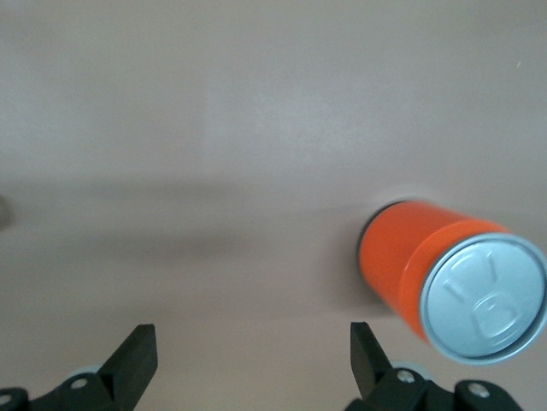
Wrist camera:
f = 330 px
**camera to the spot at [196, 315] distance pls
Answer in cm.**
Close to 58.2 cm.

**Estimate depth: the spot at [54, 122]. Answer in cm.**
51.1 cm, roughly.

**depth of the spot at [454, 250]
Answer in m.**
0.375 m, roughly.

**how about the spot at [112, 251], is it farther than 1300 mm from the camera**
no

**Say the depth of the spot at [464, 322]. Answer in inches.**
Looks like 15.4 in.

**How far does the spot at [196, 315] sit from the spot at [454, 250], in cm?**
They're about 42.6 cm apart.

